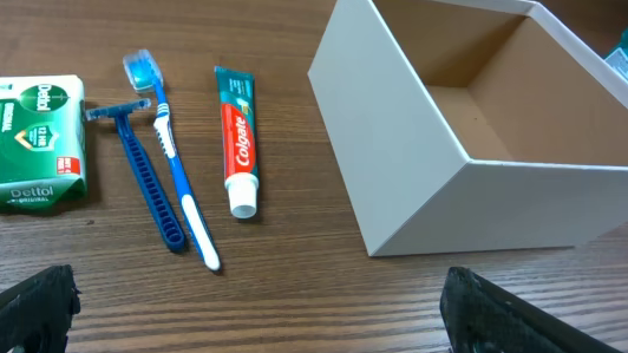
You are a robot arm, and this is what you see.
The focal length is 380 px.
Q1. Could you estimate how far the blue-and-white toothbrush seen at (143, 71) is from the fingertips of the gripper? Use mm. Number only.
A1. 246

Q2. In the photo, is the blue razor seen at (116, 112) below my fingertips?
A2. no

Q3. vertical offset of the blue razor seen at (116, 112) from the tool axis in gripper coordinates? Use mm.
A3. down: 21

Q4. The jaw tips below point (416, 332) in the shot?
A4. no

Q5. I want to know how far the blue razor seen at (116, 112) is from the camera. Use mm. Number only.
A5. 263

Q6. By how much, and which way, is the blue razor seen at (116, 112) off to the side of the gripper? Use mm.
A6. left: 99

